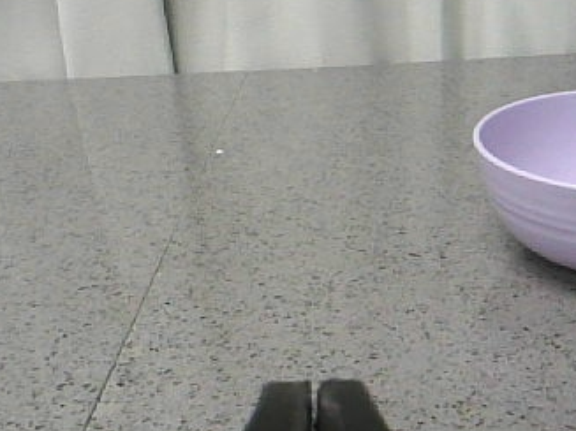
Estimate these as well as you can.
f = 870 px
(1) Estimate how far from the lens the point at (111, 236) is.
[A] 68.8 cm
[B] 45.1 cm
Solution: B
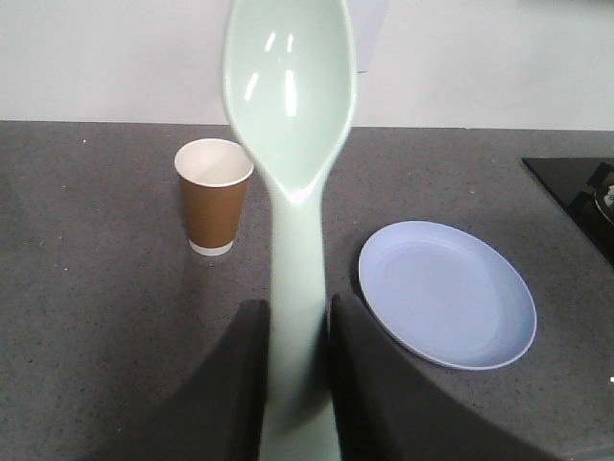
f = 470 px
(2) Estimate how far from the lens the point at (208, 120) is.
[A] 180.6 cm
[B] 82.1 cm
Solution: B
